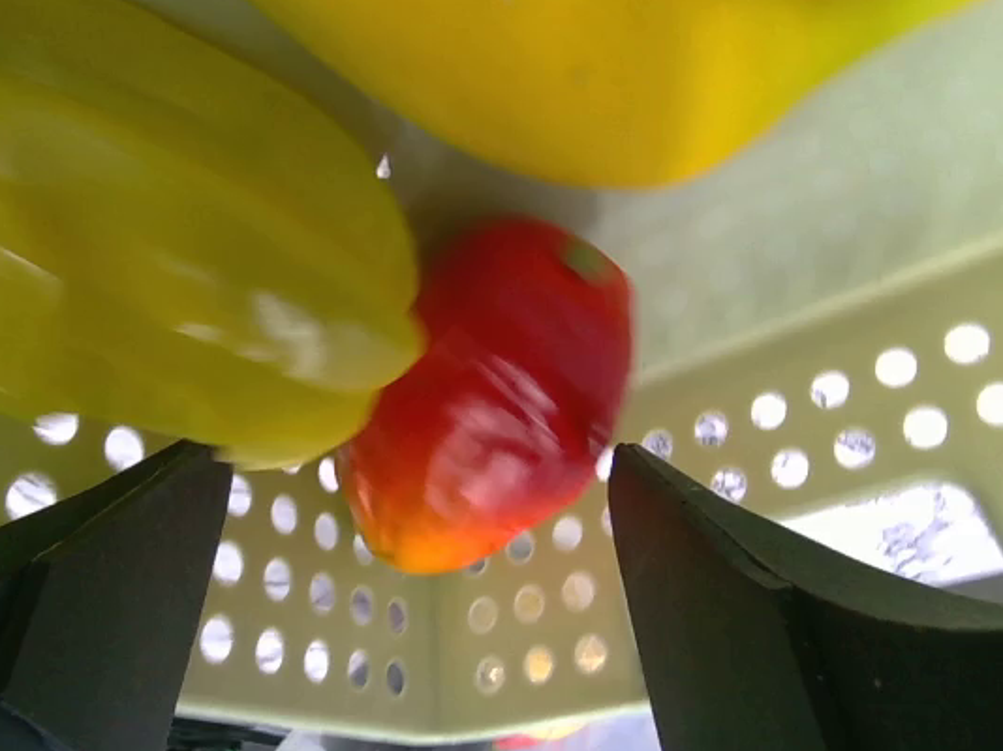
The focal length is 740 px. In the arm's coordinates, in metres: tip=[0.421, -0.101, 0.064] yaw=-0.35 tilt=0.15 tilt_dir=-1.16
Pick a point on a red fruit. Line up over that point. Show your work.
Red fruit: at (487, 438)
Where the gripper would land: (413, 456)
Error right in the picture: about 0.013 m
Error up in the picture: about 0.020 m
Picture right, in the arm's axes = (cos(yaw), sin(yaw)) = (cos(-0.35), sin(-0.35)) = (0.939, -0.343)
Picture up, in the arm's axes = (-sin(yaw), cos(yaw)) = (0.343, 0.939)
Move = error right * picture right + error up * picture up = 0.013 * (0.939, -0.343) + 0.020 * (0.343, 0.939) = (0.019, 0.014) m
Goal = tip + move = (0.421, -0.101) + (0.019, 0.014) = (0.440, -0.087) m
Length of the move = sqrt(0.019^2 + 0.014^2) = 0.024 m
Already lined up (within 0.02 m)? 0.024 >= 0.02, so no
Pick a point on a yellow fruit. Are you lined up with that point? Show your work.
Yellow fruit: at (104, 222)
Where the gripper would land: (413, 456)
Error right in the picture: about -0.033 m
Error up in the picture: about 0.074 m
Picture right, in the arm's axes = (cos(yaw), sin(yaw)) = (cos(-0.35), sin(-0.35)) = (0.939, -0.343)
Picture up, in the arm's axes = (-sin(yaw), cos(yaw)) = (0.343, 0.939)
Move = error right * picture right + error up * picture up = -0.033 * (0.939, -0.343) + 0.074 * (0.343, 0.939) = (-0.006, 0.081) m
Goal = tip + move = (0.421, -0.101) + (-0.006, 0.081) = (0.415, -0.020) m
Length of the move = sqrt((-0.006)^2 + 0.081^2) = 0.081 m
Lined up (within 0.02 m)? 0.081 >= 0.02, so no
